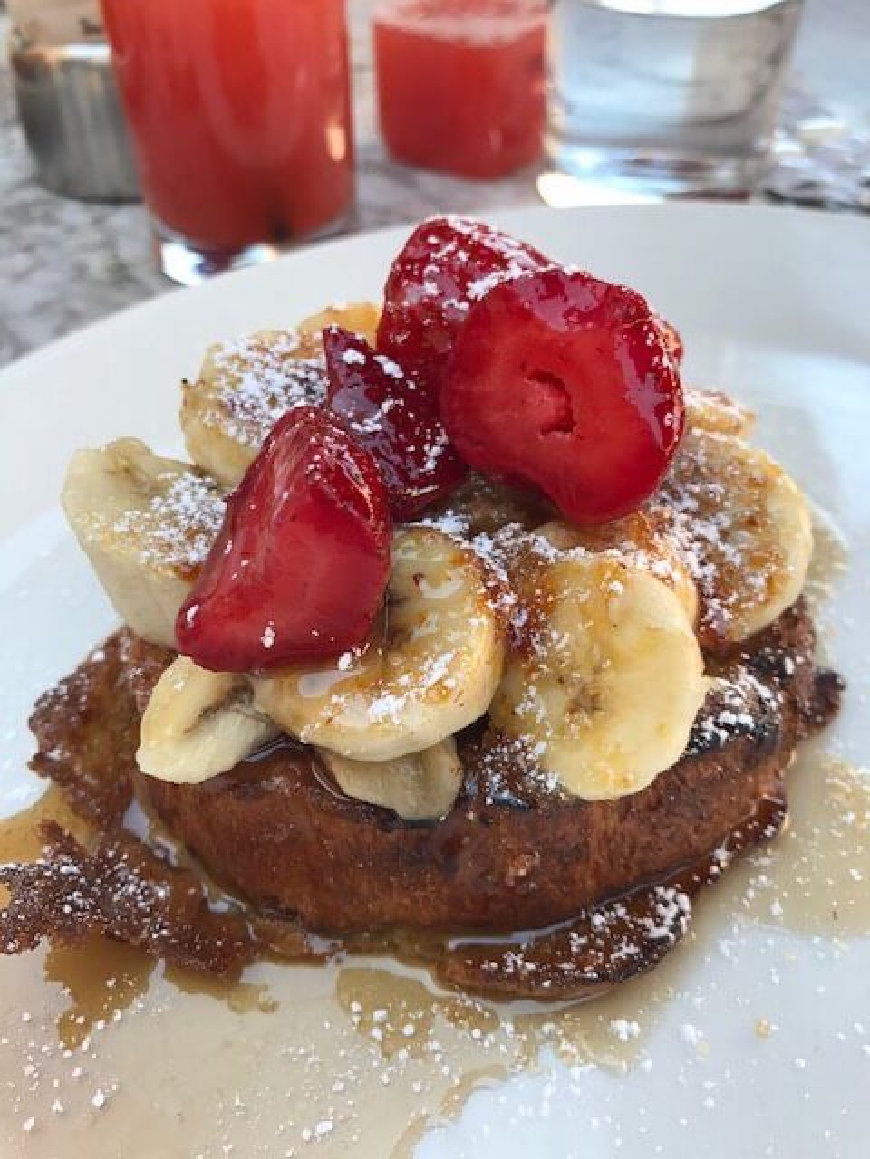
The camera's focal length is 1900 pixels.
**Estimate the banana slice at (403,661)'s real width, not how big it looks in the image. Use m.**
Roughly 0.033 m

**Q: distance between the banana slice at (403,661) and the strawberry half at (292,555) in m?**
Roughly 0.022 m

